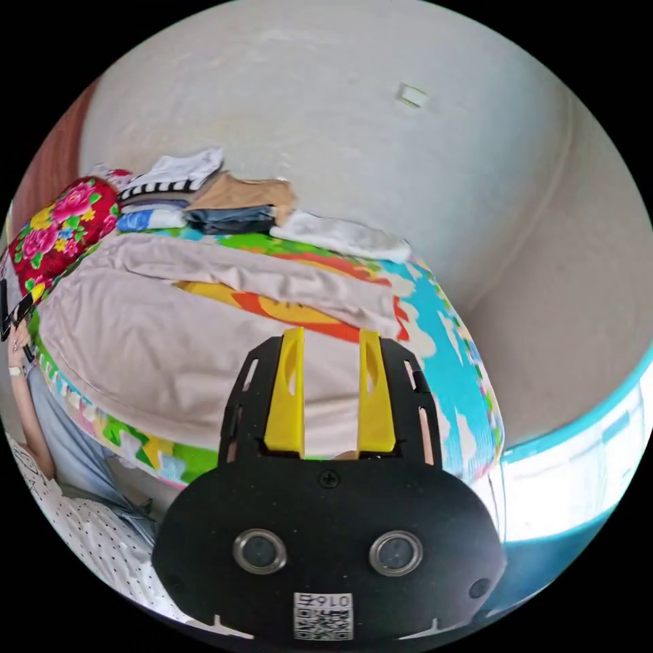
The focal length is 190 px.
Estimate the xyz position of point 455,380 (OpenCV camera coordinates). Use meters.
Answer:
(0.361, 0.139, 0.462)

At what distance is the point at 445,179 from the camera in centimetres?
88.8

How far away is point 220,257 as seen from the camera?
57.0 cm

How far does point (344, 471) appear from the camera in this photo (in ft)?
0.153

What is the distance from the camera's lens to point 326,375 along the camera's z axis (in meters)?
0.388

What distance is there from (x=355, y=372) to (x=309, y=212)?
3.701 feet

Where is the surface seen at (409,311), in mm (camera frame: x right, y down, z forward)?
(279, -70, 621)

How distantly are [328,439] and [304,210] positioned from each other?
4.152 ft

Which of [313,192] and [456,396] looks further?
[313,192]

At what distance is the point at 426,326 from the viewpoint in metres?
0.588

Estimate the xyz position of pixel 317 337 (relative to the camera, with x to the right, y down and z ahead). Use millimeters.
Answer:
(-23, 13, 449)

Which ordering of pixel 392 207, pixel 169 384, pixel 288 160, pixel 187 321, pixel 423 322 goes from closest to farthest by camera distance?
pixel 169 384, pixel 187 321, pixel 423 322, pixel 288 160, pixel 392 207

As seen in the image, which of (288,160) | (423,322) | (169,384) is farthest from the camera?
(288,160)

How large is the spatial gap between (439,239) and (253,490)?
1.655m

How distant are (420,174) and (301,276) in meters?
1.107

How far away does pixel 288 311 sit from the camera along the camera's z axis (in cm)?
49.8

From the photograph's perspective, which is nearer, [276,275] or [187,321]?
[187,321]

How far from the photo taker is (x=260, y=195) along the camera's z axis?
2.378 ft

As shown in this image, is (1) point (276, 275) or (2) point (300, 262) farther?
(2) point (300, 262)

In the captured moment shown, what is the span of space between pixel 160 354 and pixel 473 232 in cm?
191.8

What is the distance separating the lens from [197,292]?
0.476m

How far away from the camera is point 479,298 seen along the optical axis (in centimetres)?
164.4

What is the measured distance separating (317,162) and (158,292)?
109.7 centimetres
